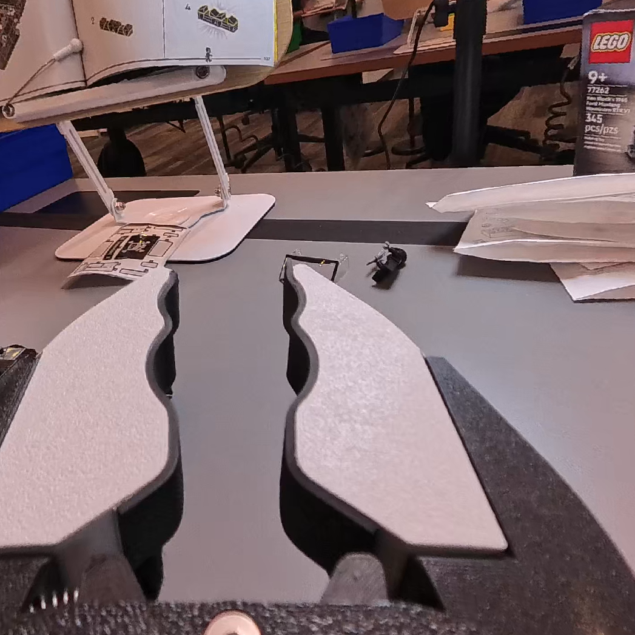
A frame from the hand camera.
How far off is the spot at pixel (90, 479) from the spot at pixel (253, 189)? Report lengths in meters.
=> About 0.578 meters.
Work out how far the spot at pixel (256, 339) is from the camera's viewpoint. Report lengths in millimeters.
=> About 336 millimeters.
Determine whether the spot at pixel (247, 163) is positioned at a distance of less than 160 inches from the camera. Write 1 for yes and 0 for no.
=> 1
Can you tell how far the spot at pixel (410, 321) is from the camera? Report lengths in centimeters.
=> About 33.8 centimeters.
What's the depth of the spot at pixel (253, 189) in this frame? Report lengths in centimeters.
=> About 61.0 centimeters.
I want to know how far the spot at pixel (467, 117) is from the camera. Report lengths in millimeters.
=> About 567 millimeters.
